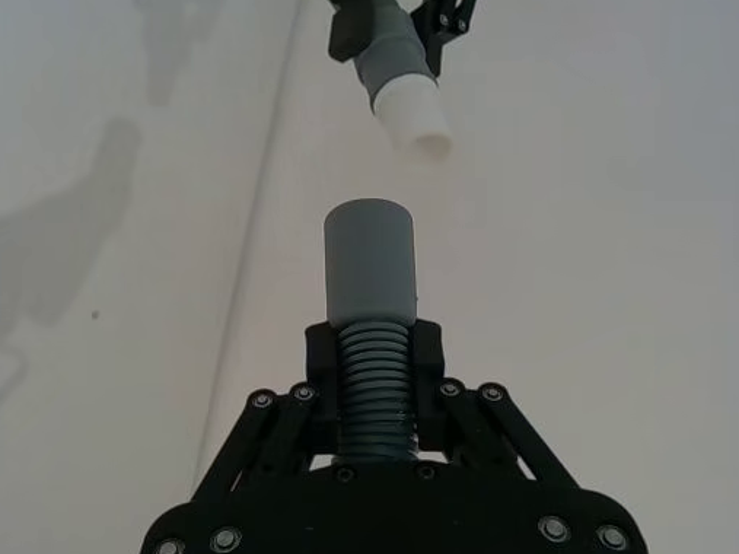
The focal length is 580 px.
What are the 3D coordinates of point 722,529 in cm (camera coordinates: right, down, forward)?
(26.8, 19.2, 44.2)

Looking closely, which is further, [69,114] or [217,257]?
[217,257]

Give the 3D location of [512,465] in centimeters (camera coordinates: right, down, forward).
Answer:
(3.3, 4.3, 13.2)

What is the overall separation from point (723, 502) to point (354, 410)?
42.4 centimetres

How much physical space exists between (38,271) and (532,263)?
0.358 meters

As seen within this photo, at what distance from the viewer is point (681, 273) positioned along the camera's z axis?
0.469 meters

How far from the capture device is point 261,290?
0.511 meters

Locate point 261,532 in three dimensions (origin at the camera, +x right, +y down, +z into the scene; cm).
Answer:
(-2.0, 4.7, 10.4)

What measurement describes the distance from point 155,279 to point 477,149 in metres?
0.293

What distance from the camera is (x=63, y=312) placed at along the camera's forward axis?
0.349 meters

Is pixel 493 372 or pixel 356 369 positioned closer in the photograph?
pixel 356 369

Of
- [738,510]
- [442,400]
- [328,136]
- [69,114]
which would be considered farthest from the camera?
[328,136]

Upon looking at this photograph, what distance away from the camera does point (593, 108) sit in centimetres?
49.5

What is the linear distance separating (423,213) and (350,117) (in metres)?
0.141

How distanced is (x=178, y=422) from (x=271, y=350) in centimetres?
11.7

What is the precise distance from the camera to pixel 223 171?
45.5 centimetres

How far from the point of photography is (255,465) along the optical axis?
5.31 inches

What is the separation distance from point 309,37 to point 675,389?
44.3cm

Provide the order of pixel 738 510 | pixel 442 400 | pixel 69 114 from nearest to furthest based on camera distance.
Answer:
pixel 442 400 < pixel 69 114 < pixel 738 510

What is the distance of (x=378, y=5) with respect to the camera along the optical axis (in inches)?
8.16

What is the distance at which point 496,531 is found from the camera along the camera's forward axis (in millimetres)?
106

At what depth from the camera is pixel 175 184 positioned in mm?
415

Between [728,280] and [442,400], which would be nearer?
[442,400]
